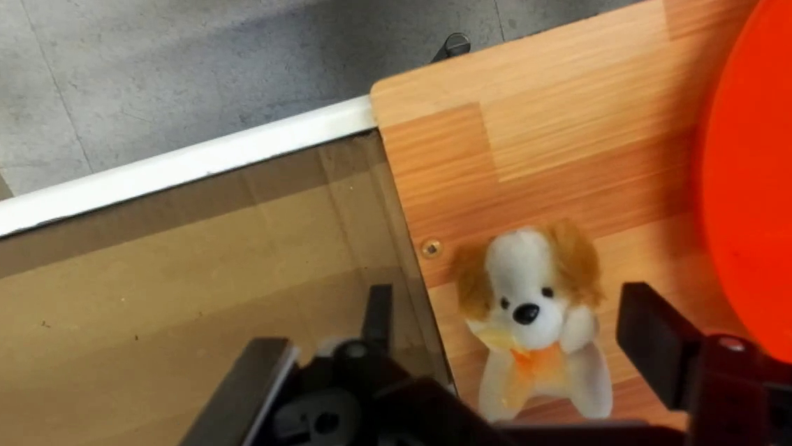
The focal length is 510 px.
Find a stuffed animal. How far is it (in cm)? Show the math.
Pixel: (529, 291)
Endpoints: (521, 228), (542, 394)
Apparent size = √((542 − 521)² + (394 − 228)²) = 167 px
Real size ≈ 5.4 cm
Distance from the camera = focal length × real size / apparent size = 510 × 5.4 / 167 = 16.5 cm
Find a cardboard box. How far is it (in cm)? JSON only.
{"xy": [132, 292], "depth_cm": 27.7}
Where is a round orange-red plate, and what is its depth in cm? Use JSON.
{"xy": [786, 130], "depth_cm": 18.5}
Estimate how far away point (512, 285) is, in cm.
15.5
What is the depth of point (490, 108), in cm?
18.0
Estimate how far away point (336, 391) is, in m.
0.111
